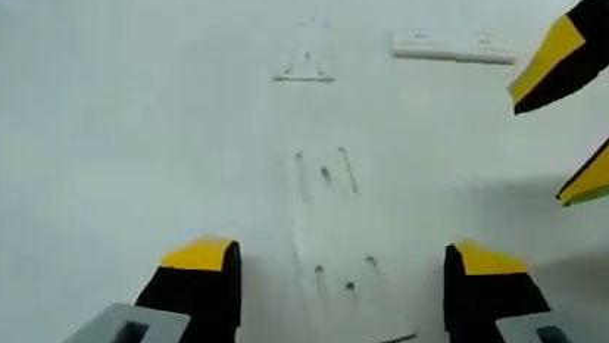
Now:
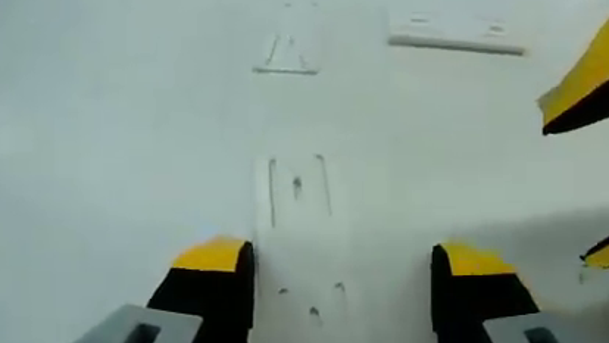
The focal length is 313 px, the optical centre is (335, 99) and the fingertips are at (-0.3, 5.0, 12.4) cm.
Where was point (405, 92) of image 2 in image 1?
[413, 95]
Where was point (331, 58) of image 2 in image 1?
[345, 68]
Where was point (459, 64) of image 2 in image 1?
[457, 72]
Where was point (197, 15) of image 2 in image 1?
[212, 32]
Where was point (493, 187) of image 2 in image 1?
[496, 174]
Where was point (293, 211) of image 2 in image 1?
[322, 196]
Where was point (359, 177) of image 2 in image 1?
[379, 165]
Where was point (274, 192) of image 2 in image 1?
[302, 181]
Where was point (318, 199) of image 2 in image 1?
[344, 185]
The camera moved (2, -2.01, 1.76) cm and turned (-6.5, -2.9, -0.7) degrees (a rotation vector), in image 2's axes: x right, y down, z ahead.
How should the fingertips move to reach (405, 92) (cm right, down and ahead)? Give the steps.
Same point in image 1: (413, 95)
Lens distortion: small
Without the rotation = (413, 95) rotated by (6.5, 2.9, 0.7) degrees = (431, 60)
Shift in y = 60 - 92 = -32 px
Pixels from centre = 60 - 99 = -39 px
Depth = (focal length · move down - pixels from centre · move ahead) / shift = (313 · (-2.01) - (-39) · 1.76) / (-32) = (-629.13 - (-68.64)) / (-32) = -560.49 / (-32) = 17.5 cm
Right of the camera = (x - centre x) · depth / focal length = (405 - 335) · 17.5 / 313 = 3.9 cm
Down from the camera = (y - centre y) · depth / focal length = (92 - 99) · 17.5 / 313 = -0.4 cm
Offset = (right, down, depth) - fingertips = (3.9, -0.4, 17.5) - (-0.3, 5.0, 12.4) = (4.2, -5.4, 5.1) cm
Between the fingers? no
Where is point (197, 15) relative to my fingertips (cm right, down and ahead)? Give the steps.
Same point in image 1: (212, 32)
Lens distortion: too large to triangulate
Depth ≈ 24.0 cm
Right of the camera ≈ -11.7 cm
Down from the camera ≈ -7.1 cm
Offset = (right, down, depth) - fingertips = (-11.7, -7.1, 24.0) - (-0.3, 5.0, 12.4) = (-11.4, -12.1, 11.6) cm
Between the fingers? no
